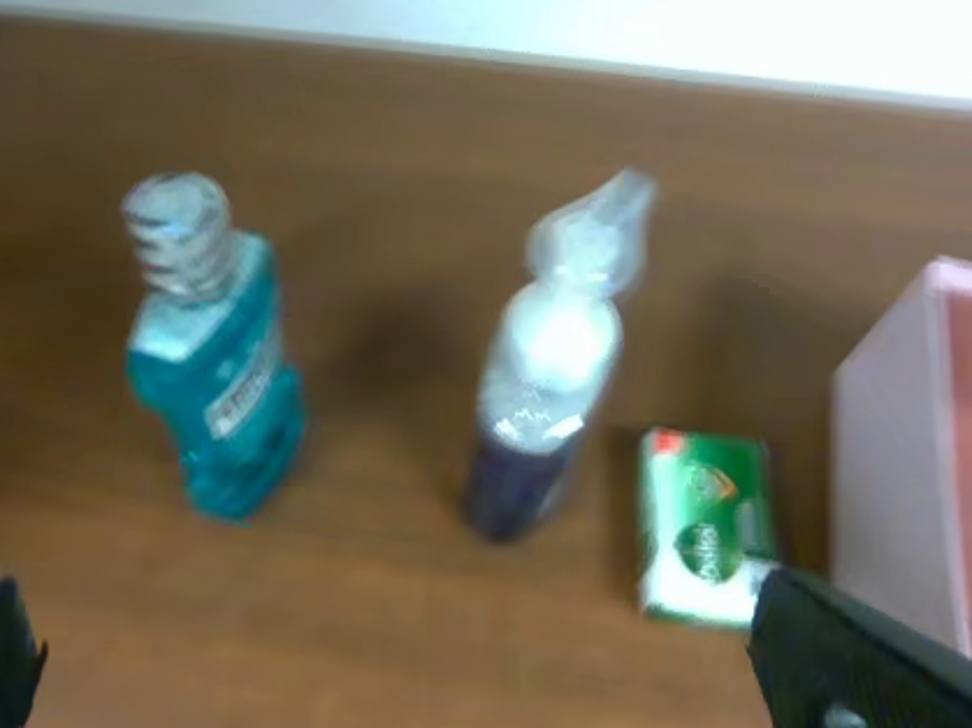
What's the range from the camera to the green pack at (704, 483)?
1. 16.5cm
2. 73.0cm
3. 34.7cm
3
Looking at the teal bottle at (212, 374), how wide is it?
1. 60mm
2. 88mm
1
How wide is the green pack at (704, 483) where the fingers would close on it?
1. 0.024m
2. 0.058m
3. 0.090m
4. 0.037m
2
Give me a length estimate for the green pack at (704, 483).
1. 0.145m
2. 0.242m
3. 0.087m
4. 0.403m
3
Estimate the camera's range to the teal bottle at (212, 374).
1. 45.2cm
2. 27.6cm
2
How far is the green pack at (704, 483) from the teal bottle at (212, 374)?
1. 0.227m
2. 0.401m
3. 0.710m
1
